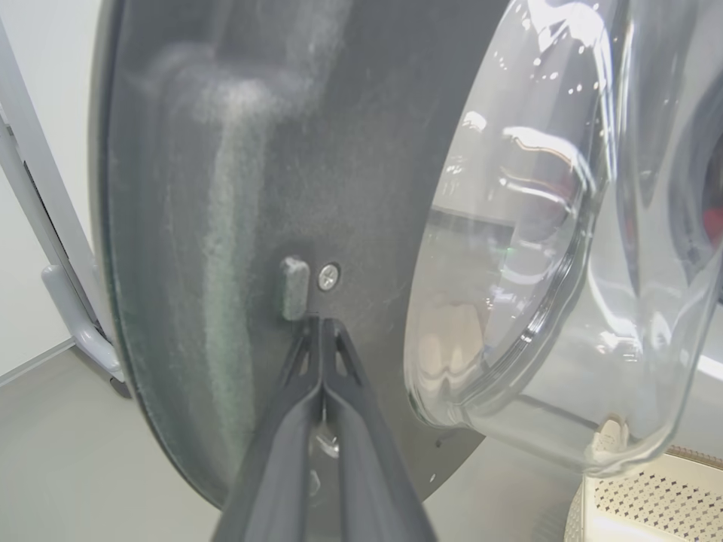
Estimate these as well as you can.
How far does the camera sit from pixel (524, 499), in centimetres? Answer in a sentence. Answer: That's 50.4 centimeters.
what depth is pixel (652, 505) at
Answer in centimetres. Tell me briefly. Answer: Close to 46.3 centimeters.
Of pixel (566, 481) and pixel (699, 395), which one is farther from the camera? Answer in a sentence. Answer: The more distant is pixel (566, 481).
